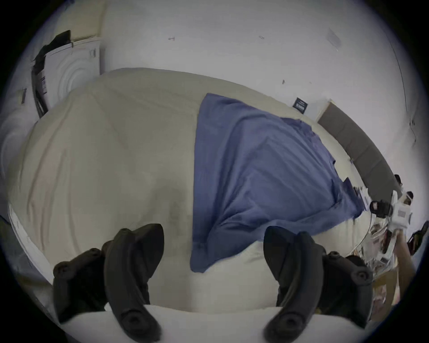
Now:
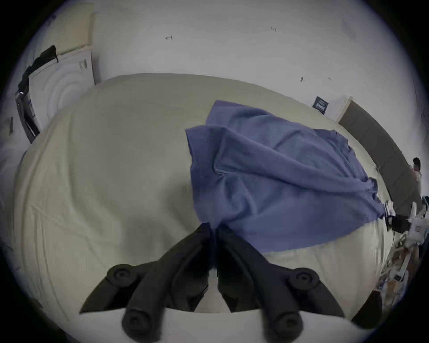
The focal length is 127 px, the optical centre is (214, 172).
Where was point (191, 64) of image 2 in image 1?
[188, 63]
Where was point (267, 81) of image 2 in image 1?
[251, 82]
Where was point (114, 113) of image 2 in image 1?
[135, 94]
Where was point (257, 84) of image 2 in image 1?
[242, 84]
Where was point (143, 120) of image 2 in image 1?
[160, 100]
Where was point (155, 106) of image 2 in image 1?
[165, 93]
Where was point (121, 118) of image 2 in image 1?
[143, 97]
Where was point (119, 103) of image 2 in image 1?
[136, 88]
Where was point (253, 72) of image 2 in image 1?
[240, 74]
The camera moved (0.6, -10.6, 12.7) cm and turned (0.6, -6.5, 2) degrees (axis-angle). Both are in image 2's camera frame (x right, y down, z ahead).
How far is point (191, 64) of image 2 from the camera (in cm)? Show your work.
Match in image 1: (188, 63)
Lens distortion: too large to triangulate
Depth ~ 62.5 cm
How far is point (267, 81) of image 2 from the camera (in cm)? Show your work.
Match in image 1: (251, 82)
Lens distortion: too large to triangulate
Depth ~ 70.3 cm
